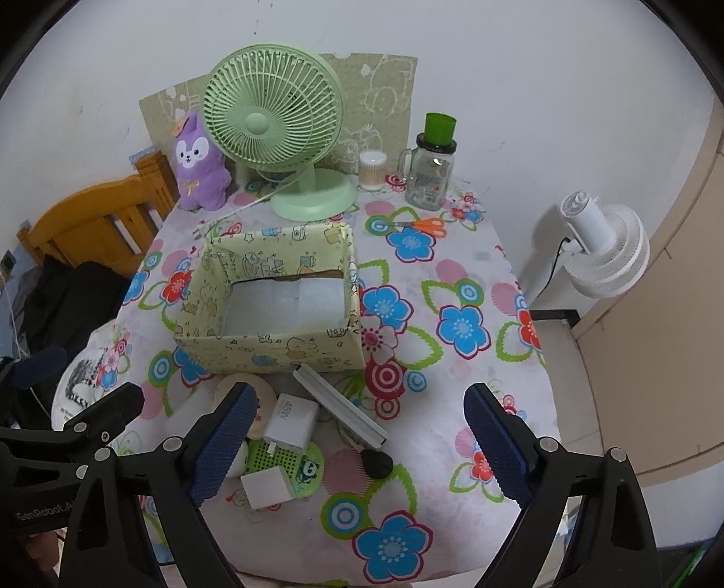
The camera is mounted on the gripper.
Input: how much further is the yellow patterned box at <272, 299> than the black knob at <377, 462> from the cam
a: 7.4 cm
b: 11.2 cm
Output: b
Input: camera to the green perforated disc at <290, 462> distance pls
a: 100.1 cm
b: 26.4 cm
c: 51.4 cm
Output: b
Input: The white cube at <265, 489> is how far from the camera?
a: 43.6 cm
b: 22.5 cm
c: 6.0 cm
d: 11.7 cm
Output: b
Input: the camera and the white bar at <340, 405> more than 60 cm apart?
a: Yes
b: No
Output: b
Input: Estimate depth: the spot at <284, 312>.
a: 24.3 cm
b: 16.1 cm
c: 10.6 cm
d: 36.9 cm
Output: d
